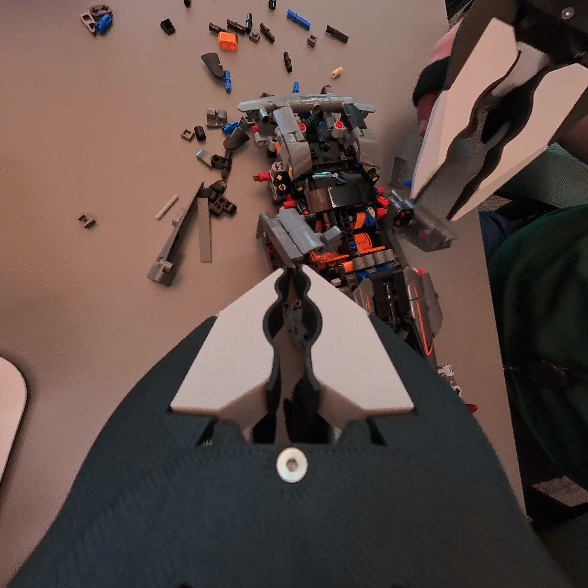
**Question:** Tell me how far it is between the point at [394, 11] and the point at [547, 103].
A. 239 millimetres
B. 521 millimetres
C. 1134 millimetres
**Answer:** A

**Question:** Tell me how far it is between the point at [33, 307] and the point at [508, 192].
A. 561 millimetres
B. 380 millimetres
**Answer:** A

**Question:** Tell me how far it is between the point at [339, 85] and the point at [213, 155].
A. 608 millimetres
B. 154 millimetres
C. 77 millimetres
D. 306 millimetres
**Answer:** B

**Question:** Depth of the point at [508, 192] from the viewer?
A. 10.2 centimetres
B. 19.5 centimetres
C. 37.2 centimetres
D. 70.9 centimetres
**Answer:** C

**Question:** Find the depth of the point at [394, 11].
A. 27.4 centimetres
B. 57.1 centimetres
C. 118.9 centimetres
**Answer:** A

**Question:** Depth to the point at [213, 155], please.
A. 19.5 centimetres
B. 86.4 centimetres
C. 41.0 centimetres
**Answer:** A

